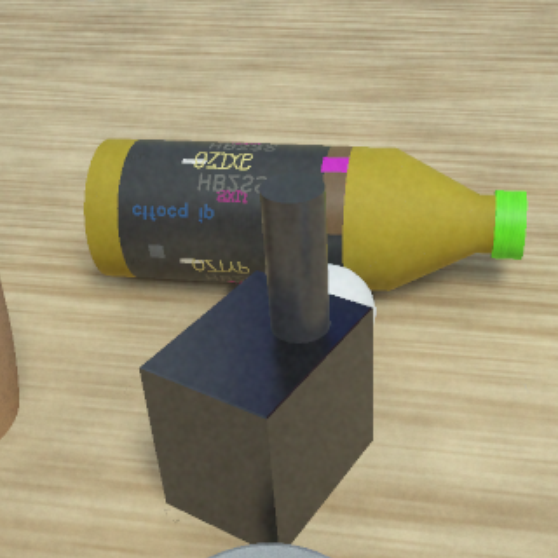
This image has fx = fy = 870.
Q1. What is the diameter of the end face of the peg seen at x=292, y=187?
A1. 19 mm.

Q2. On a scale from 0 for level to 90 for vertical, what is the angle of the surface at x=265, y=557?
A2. 83 deg.

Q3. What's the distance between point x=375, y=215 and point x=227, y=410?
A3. 136 mm.

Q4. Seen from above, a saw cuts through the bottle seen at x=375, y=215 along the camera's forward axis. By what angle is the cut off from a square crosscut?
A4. 11 deg.

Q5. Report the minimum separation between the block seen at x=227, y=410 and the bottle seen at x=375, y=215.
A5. 57 mm.

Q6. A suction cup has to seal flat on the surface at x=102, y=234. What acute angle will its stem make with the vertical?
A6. 82 deg.

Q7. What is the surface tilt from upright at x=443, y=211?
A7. 37 deg.

